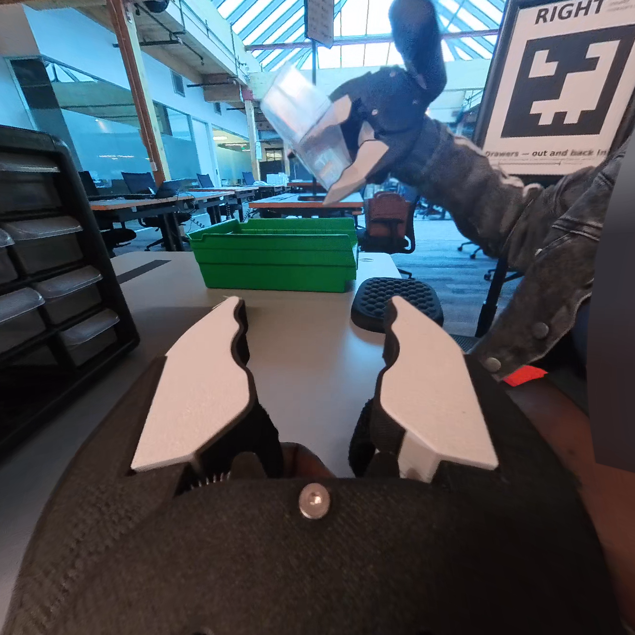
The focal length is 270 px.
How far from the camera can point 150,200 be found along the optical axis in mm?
2298

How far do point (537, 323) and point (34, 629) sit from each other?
0.284 m

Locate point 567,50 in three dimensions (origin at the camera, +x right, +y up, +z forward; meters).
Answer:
(0.427, 0.456, 0.455)

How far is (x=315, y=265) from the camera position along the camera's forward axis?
44.9 centimetres

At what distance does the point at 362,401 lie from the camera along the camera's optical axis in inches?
9.40

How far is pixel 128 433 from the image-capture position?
65 mm

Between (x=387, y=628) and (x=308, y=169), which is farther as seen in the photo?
(x=308, y=169)

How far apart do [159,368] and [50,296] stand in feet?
0.731

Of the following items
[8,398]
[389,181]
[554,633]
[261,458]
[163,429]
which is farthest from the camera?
[389,181]

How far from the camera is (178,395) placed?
7.5cm

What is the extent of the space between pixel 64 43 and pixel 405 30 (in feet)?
20.710

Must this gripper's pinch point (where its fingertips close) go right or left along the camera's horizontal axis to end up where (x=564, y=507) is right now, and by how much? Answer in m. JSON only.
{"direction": "right", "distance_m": 0.049}

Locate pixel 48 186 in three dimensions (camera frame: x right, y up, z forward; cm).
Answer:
(-22.7, 11.1, 22.5)

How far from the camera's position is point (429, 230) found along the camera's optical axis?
4.700 m

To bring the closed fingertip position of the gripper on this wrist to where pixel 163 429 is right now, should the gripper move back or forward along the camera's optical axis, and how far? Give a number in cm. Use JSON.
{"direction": "back", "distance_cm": 7.8}

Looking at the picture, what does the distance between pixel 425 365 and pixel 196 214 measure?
188.74 inches

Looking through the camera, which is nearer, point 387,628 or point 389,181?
point 387,628

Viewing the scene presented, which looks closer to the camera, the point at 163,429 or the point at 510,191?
the point at 163,429

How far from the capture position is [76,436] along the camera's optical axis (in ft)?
0.695

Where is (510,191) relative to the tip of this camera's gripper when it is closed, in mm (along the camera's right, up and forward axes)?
(267, 163, 223)

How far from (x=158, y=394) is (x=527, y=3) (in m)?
0.797

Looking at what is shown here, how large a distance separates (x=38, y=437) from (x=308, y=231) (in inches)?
21.40

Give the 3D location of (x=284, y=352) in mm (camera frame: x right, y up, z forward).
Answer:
(-39, -40, 312)

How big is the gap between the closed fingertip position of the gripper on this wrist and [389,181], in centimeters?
286.1

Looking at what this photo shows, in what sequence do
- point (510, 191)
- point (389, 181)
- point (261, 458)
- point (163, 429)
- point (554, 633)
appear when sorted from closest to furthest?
point (554, 633) → point (163, 429) → point (261, 458) → point (510, 191) → point (389, 181)

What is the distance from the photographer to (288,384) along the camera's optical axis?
0.861ft

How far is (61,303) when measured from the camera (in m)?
0.239
